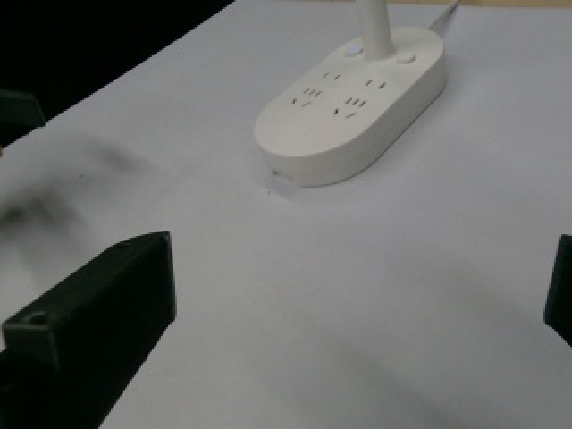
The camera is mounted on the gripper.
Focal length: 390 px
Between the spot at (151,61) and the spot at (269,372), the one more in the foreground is the spot at (269,372).
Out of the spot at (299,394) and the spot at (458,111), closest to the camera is the spot at (299,394).
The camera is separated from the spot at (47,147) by 0.48 m.
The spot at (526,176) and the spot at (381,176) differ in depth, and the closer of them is the spot at (526,176).
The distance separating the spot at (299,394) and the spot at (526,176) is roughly 0.18 m.
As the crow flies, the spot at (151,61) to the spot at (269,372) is 0.51 m.
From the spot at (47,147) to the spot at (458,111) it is 0.46 m.
